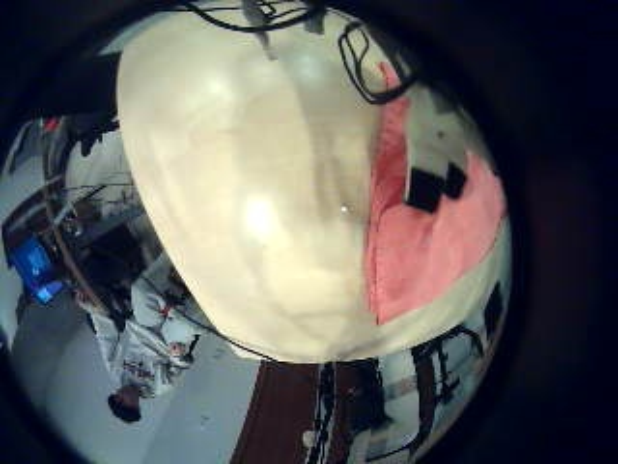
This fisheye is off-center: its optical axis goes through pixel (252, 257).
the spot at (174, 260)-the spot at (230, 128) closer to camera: the spot at (230, 128)
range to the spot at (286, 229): 0.126 m
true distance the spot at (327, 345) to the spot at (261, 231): 0.237 m
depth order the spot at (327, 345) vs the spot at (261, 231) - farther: the spot at (327, 345)
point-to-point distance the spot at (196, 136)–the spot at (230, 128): 0.033 m
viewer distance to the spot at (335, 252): 0.125 m
